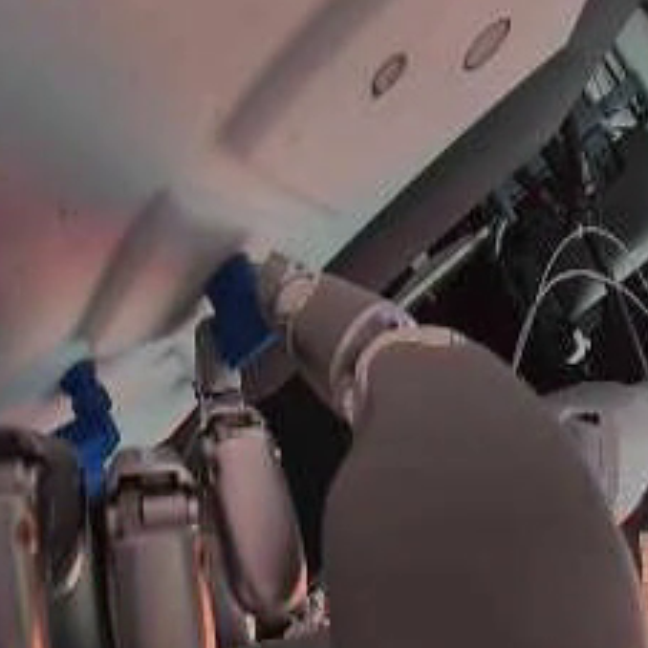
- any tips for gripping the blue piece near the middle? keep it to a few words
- Pinch gently between fingertips
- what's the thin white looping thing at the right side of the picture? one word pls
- Cable
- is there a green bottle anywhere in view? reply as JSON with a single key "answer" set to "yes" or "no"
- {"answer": "no"}
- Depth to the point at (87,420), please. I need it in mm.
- 116mm.
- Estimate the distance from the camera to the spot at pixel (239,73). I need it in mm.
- 78mm.
